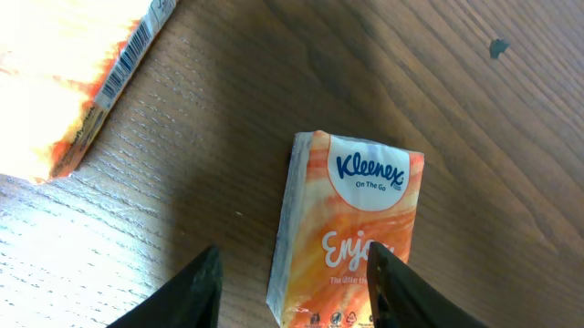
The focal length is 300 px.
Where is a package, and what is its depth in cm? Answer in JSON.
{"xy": [353, 176], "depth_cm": 10.6}
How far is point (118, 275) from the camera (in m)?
0.107
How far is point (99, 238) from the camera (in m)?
0.105
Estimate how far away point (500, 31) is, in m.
0.173
